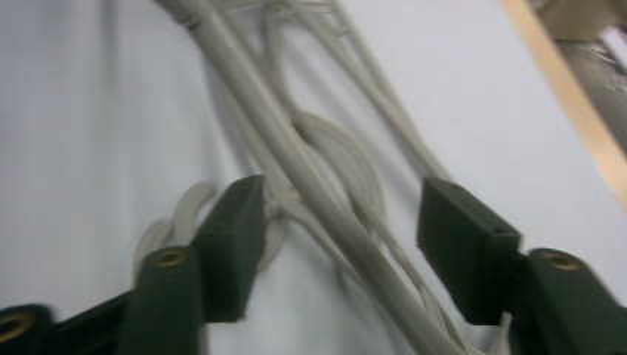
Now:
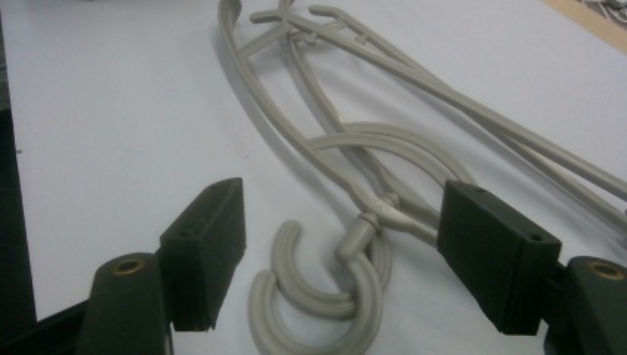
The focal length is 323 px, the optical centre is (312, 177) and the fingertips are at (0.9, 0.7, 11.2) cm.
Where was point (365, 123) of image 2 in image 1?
[312, 115]
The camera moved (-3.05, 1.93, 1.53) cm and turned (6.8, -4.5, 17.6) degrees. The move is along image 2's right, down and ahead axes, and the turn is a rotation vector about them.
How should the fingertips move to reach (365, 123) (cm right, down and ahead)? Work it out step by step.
Same point in image 1: (312, 115)
Lens distortion: small
Corrected for the turn = (312, 115) rotated by (-6.8, 4.5, -17.6) degrees = (324, 152)
Disparity in x = 324 - 365 = -41 px
Pixels from centre = 324 - 312 = 12 px
Depth = (focal length × move right - pixels from centre × move ahead) / disparity = (323 × (-3.05) - 12 × 1.53) / (-41) = (-985.15 - 18.36) / (-41) = -1003.51 / (-41) = 24.5 cm
Right of the camera = (x - centre x) × depth / focal length = (365 - 312) × 24.5 / 323 = 4.0 cm
Down from the camera = (y - centre y) × depth / focal length = (123 - 177) × 24.5 / 323 = -4.1 cm
Offset = (right, down, depth) - fingertips = (4.0, -4.1, 24.5) - (0.9, 0.7, 11.2) = (3.1, -4.8, 13.3) cm
Between the fingers? no
